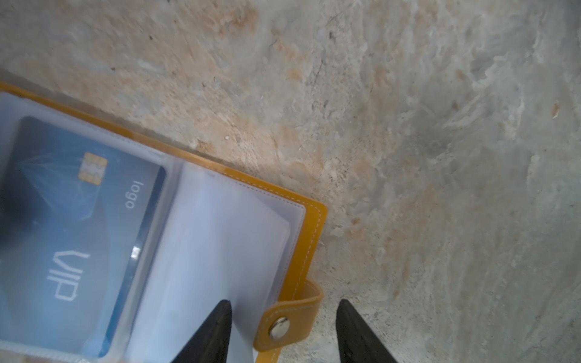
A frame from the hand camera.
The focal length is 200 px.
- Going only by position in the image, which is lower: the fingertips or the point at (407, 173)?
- The fingertips are lower in the image.
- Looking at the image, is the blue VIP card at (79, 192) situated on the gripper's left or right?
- The answer is left.
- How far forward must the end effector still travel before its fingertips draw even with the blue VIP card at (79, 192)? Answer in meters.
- 0.015 meters or so.
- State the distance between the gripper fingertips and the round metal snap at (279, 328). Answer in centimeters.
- 0.7 centimeters away.
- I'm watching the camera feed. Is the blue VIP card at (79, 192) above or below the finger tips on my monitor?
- The blue VIP card at (79, 192) appears above the finger tips in the picture.
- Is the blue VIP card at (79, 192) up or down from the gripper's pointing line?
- The gripper should go up.
